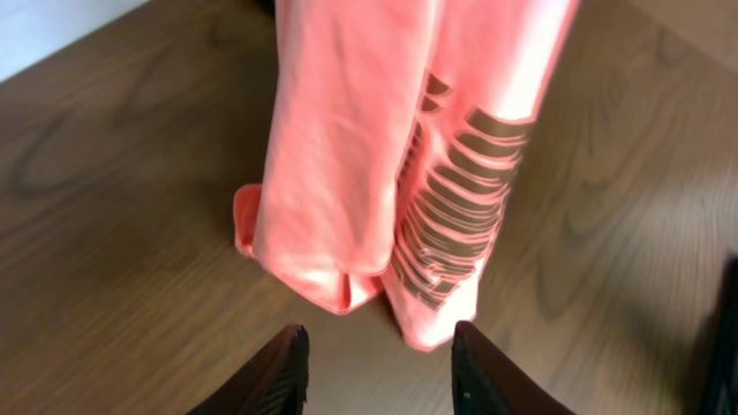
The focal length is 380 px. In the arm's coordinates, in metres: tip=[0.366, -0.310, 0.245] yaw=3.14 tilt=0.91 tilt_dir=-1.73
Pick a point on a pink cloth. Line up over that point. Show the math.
Pink cloth: pixel (413, 75)
Spot straight below the gripper: (309, 369)
Offset right in the picture ≈ 0.020 m
Offset up in the picture ≈ 0.106 m
Picture right, in the arm's axes = (cos(yaw), sin(yaw)) = (cos(3.14), sin(3.14)) = (-1.000, 0.002)
Picture up, in the arm's axes = (-sin(yaw), cos(yaw)) = (-0.002, -1.000)
Move = offset right · picture right + offset up · picture up = 0.020 · (-1.000, 0.002) + 0.106 · (-0.002, -1.000) = (-0.020, -0.106) m
Target = tip + move = (0.366, -0.310) + (-0.020, -0.106) = (0.346, -0.416) m
Distance to move = √((-0.020)² + (-0.106)²) = 0.108 m
Lined up to begin with (within 0.02 m)? 0.108 ≥ 0.02, so no
